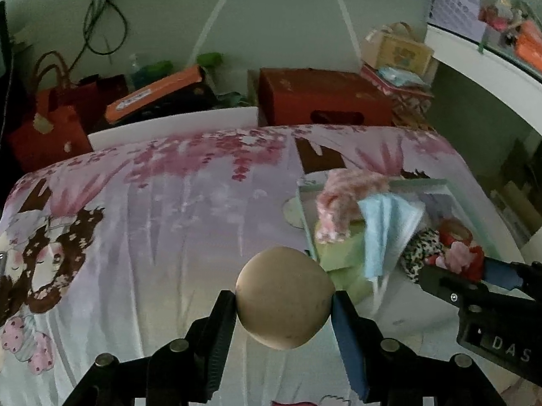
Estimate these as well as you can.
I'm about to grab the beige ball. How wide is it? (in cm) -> 4.6 cm
